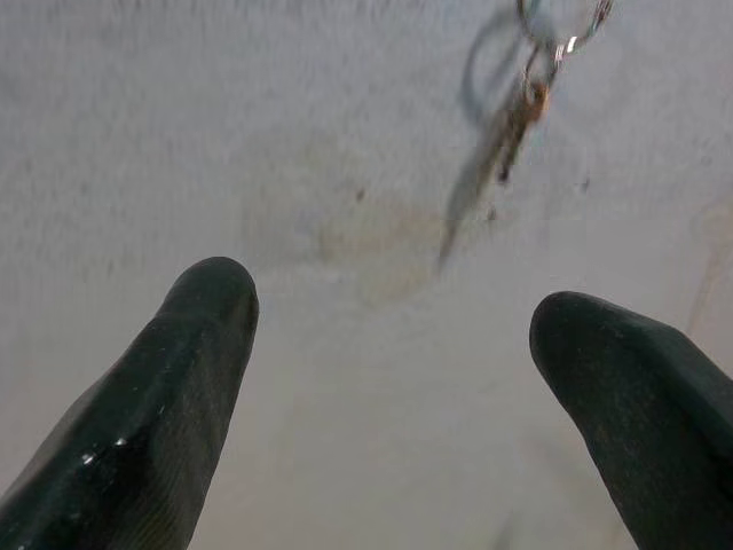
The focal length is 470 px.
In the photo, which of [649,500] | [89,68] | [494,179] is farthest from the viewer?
[494,179]

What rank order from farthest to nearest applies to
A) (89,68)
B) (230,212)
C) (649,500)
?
(230,212)
(89,68)
(649,500)

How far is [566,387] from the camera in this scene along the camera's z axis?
93 mm

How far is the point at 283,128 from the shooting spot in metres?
0.161

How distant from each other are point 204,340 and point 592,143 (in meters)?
0.196

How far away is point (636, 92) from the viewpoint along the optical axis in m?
0.201

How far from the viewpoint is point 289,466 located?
0.800ft

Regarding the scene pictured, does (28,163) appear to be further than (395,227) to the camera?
No

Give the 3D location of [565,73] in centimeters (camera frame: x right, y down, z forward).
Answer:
(7.7, -7.9, 18.5)

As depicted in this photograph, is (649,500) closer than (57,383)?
Yes

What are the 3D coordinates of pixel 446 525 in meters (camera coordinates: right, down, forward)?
(0.053, 0.179, 0.328)

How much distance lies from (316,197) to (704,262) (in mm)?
243

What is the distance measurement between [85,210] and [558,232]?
0.656ft

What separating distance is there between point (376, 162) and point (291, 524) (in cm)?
21.3

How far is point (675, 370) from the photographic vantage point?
0.067m

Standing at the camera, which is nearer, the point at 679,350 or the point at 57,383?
the point at 679,350

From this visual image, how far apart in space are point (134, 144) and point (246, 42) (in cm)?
4.8

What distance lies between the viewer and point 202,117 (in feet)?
0.492

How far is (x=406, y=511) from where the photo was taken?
0.303 meters

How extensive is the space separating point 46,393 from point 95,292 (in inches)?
1.92

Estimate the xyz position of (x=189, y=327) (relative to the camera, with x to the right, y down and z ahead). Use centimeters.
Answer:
(-2.9, 0.9, 7.4)

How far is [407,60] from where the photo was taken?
0.163 metres

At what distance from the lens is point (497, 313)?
0.794 feet
